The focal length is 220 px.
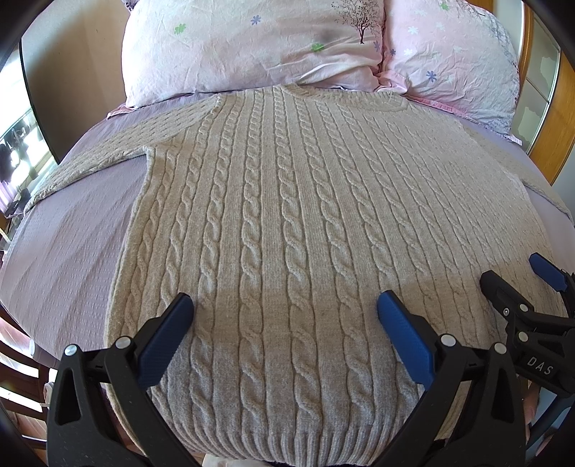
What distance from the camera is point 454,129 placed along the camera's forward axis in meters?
0.258

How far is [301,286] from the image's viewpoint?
0.116m

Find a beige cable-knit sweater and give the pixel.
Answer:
[295, 216]

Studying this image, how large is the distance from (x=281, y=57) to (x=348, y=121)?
0.603 ft

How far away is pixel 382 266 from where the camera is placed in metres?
0.122

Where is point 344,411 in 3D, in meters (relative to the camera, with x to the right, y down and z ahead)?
(0.027, 0.083, 0.077)

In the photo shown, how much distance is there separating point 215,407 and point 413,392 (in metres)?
0.099

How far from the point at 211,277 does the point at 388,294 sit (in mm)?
95

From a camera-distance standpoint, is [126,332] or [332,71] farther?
[332,71]

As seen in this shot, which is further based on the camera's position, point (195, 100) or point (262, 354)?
point (195, 100)

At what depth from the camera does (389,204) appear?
0.504 feet

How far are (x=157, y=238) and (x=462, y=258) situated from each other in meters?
0.215

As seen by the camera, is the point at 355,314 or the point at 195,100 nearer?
the point at 355,314

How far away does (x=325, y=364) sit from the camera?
3.62 inches

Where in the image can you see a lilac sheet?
(72, 237)

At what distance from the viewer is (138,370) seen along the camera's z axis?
5.2cm

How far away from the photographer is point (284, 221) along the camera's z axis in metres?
0.142

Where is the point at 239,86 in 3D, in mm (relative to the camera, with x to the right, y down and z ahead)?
(-82, -259, 317)

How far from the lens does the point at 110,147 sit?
231mm
